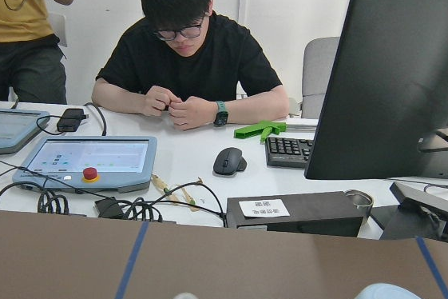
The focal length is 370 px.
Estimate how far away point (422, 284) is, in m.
0.467
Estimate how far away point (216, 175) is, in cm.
86.7
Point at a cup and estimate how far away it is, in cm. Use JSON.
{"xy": [363, 202], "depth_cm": 70.9}
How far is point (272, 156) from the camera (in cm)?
91.9
